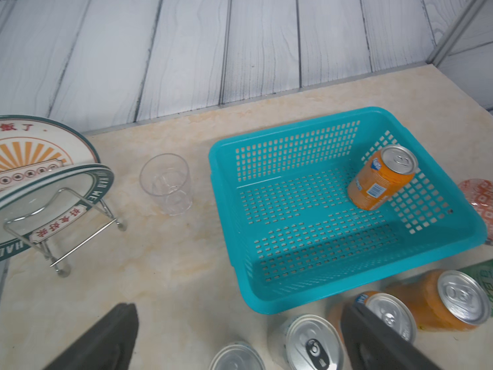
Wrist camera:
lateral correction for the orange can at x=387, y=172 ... Right
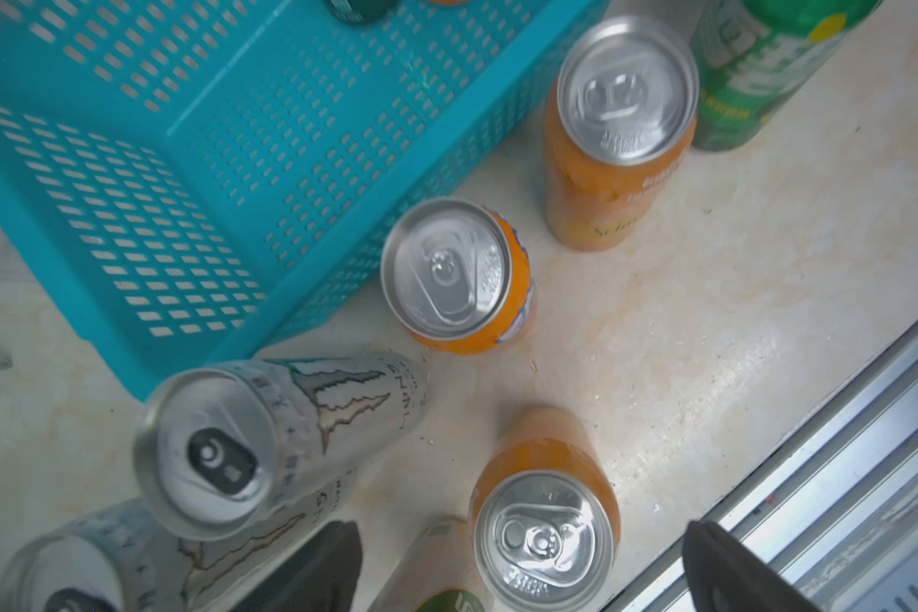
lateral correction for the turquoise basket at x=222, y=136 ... Left
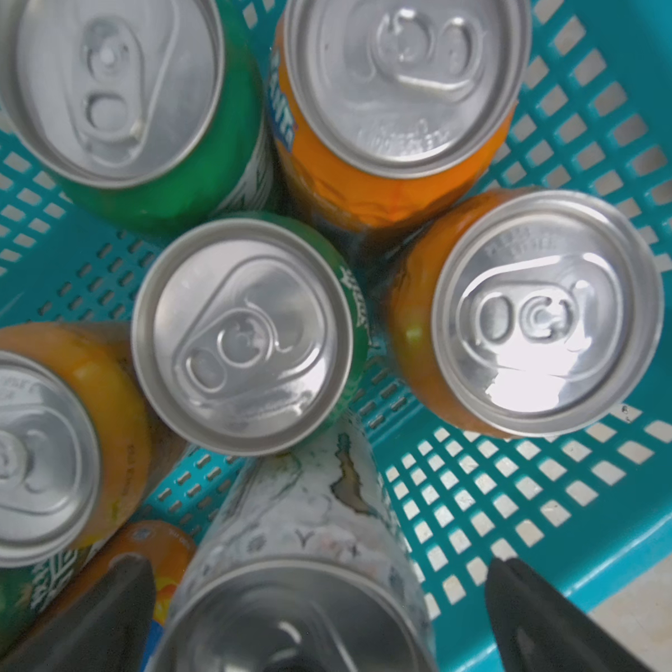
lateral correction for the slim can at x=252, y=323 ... Left
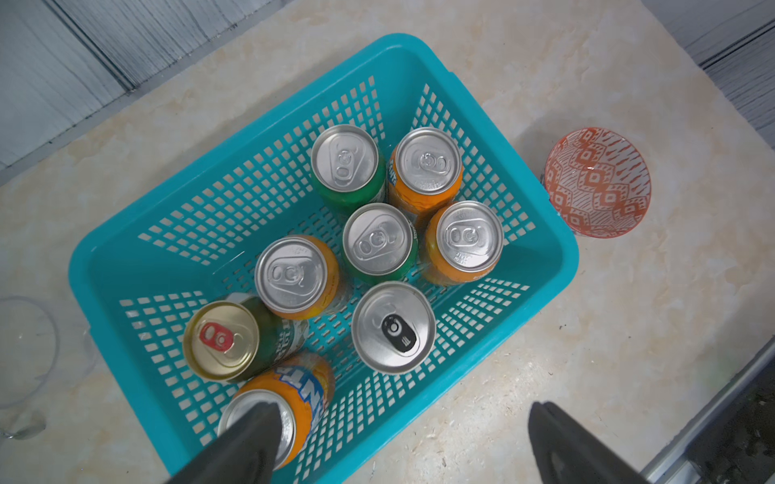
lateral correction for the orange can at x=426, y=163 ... Right
